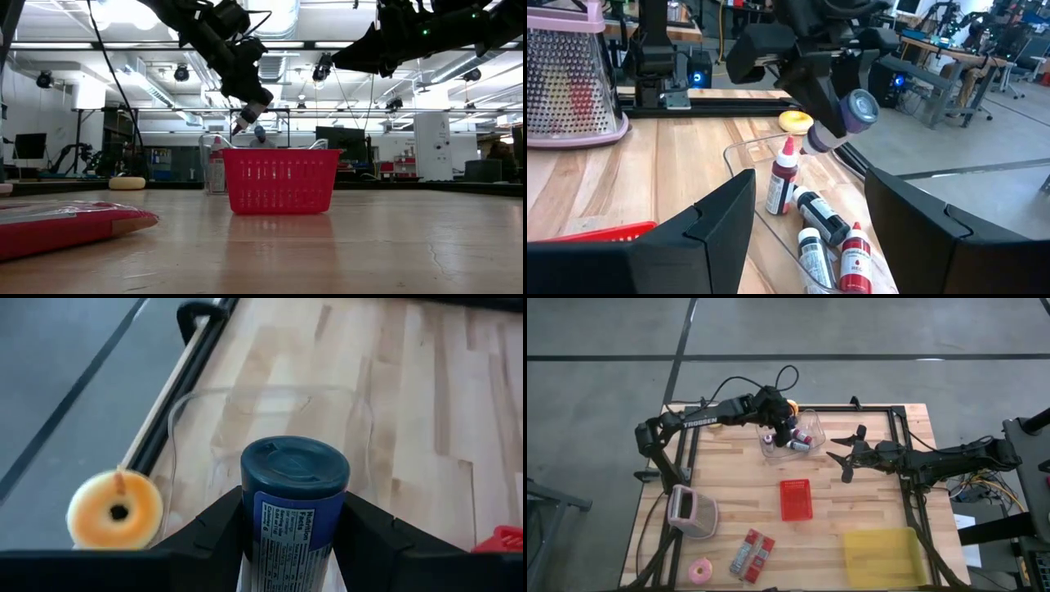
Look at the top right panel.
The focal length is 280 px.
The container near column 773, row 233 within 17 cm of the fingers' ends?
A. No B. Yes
A. No

